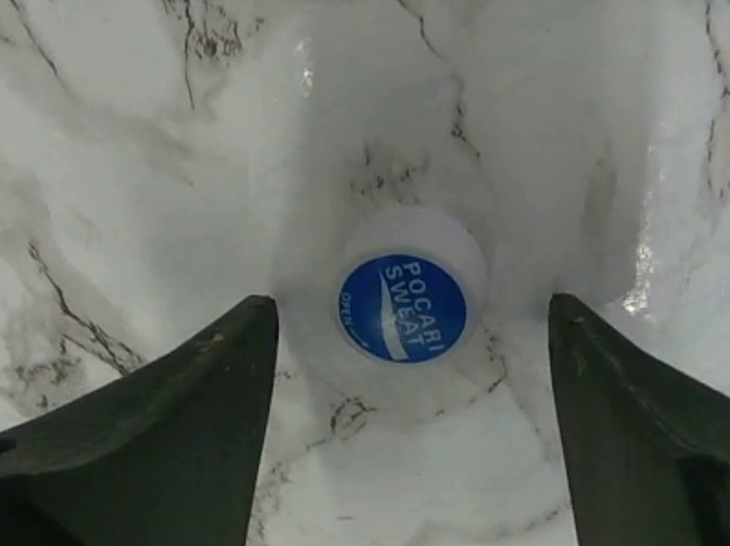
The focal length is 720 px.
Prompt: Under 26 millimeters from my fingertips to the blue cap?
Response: Yes.

